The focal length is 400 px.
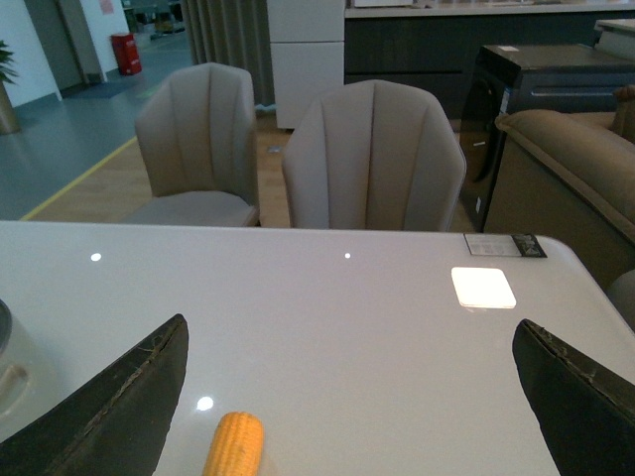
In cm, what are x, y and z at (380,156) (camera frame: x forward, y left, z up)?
(104.3, -16.5, 22.9)

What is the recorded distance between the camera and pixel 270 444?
0.42 meters

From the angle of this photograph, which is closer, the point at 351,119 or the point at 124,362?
the point at 124,362

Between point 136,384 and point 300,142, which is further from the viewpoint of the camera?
point 300,142

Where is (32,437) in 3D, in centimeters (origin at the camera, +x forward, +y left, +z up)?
(6.2, 4.5, -3.1)

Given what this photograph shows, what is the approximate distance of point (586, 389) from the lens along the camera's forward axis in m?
0.08

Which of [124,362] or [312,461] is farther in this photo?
[312,461]

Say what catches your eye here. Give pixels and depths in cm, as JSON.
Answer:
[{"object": "small label", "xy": [506, 245], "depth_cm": 78.1}]

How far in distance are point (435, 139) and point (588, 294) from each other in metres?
0.51

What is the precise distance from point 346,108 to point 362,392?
74.0 cm

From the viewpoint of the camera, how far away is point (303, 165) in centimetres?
101.0

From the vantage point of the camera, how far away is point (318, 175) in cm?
104.2

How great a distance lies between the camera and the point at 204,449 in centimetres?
41.1

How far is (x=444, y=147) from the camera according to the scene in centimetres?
98.6

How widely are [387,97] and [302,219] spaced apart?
38.3 centimetres

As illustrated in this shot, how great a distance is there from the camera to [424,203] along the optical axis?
1046 mm

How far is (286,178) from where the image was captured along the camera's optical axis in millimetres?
1017

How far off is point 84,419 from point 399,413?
46.5 cm
